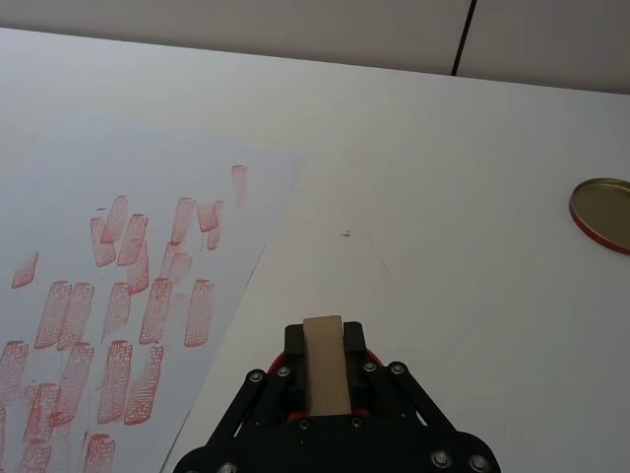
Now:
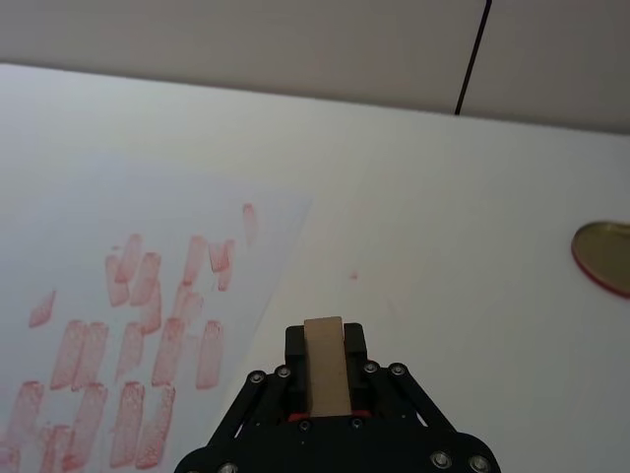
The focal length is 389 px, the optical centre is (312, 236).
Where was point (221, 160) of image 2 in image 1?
[210, 121]
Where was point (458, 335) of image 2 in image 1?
[453, 292]
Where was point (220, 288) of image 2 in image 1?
[209, 247]
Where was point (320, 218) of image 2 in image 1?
[312, 178]
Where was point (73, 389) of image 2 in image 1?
[58, 348]
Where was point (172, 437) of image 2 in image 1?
[161, 393]
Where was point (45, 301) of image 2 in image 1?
[29, 262]
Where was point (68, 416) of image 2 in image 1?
[54, 374]
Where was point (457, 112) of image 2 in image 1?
[453, 73]
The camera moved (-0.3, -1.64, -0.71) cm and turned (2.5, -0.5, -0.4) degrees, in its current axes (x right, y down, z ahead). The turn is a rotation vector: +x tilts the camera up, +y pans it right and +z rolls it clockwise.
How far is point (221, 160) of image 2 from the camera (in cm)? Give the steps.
Match in image 1: (210, 121)
Lens distortion: small
Without the rotation = (210, 121) rotated by (-2.5, 0.5, 0.4) degrees = (216, 139)
Shift in y = 139 − 160 = -21 px
Pixels from centre = 139 − 236 = -97 px
Depth = (focal length × move down − pixels from centre × move ahead) / shift = (389 × (-1.64) − (-97) × (-0.71)) / (-21) = (-637.96 − 68.87) / (-21) = -706.83 / (-21) = 33.7 cm
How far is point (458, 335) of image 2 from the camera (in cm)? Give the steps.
Match in image 1: (453, 292)
Lens distortion: small
Without the rotation = (453, 292) rotated by (-2.5, 0.5, 0.4) degrees = (457, 311)
Shift in y = 311 − 335 = -24 px
Pixels from centre = 311 − 236 = 75 px
Depth = (focal length × move down − pixels from centre × move ahead) / shift = (389 × (-1.64) − 75 × (-0.71)) / (-24) = (-637.96 − (-53.25)) / (-24) = -584.71 / (-24) = 24.4 cm
